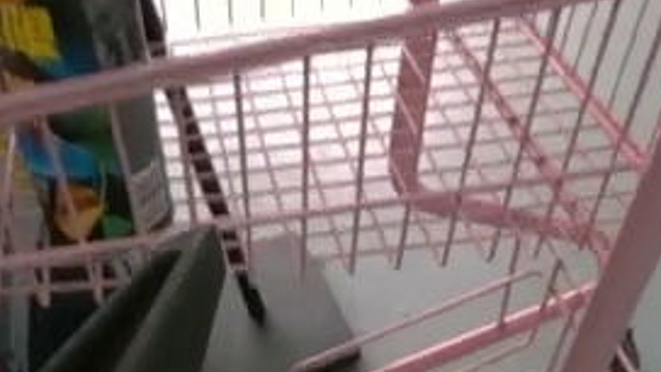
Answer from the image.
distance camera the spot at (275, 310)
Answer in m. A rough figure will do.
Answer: 1.22 metres.
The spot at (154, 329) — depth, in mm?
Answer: 103 millimetres.
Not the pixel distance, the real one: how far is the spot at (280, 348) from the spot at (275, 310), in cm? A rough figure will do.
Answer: 7 centimetres.
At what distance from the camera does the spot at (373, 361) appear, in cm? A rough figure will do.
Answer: 114 centimetres.
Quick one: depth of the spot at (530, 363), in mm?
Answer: 1082 millimetres.
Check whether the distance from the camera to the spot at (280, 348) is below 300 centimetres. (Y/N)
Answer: Y.
